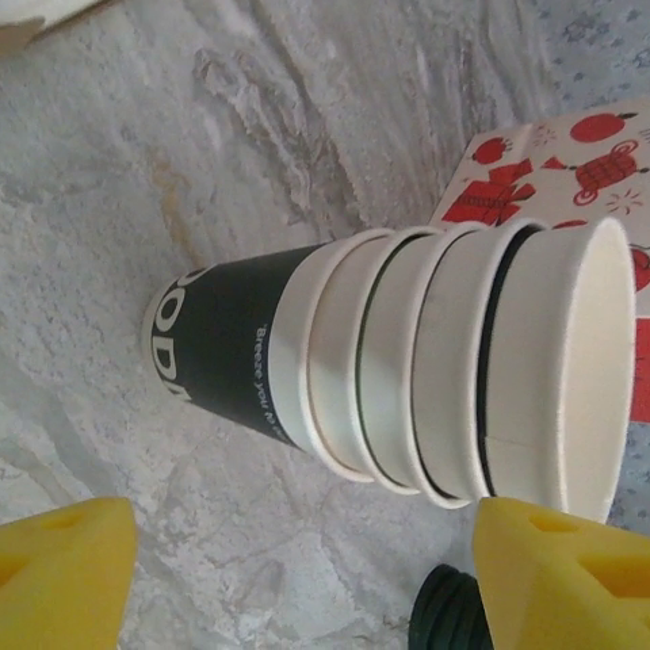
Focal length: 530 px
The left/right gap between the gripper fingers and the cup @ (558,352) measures 2 in to the right.
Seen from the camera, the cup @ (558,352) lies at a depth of 4 in.
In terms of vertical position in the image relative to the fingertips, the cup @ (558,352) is further up.
